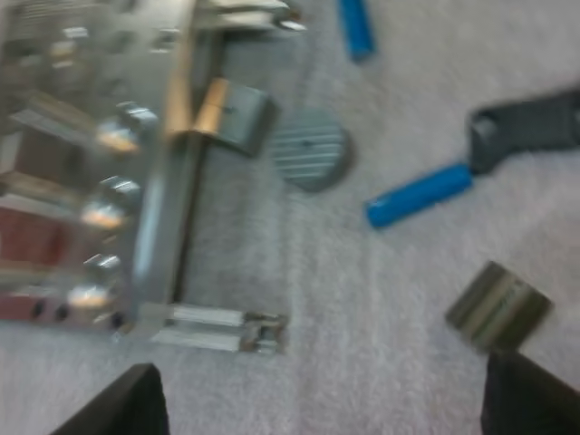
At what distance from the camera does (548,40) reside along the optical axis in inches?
13.12

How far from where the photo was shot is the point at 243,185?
395mm

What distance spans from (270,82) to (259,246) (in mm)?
121

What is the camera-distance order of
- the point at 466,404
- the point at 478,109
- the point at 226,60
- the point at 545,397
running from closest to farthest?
1. the point at 545,397
2. the point at 466,404
3. the point at 478,109
4. the point at 226,60

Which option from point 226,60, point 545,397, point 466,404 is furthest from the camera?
point 226,60

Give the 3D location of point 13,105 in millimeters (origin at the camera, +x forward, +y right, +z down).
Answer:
(422, -219, -93)

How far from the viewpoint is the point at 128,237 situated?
0.357m

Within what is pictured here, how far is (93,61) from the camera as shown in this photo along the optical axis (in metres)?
0.398

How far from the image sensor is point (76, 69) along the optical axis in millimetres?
403

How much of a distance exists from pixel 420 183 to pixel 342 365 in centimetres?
12.2

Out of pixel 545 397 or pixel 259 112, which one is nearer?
pixel 545 397

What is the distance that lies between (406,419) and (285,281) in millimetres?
114

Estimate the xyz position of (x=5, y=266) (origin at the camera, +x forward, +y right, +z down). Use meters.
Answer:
(0.354, -0.188, 0.025)

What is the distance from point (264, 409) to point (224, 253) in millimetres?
109

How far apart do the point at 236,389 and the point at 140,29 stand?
25.6 centimetres

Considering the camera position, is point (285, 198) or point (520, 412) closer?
point (520, 412)

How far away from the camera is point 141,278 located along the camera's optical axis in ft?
1.155

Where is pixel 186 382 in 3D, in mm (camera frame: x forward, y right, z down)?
(385, -80, 108)

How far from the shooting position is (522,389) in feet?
0.270

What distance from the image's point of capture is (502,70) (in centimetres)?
34.0

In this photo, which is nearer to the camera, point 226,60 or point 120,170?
point 120,170

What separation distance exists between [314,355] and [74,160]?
0.212m

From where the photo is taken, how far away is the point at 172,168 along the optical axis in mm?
373
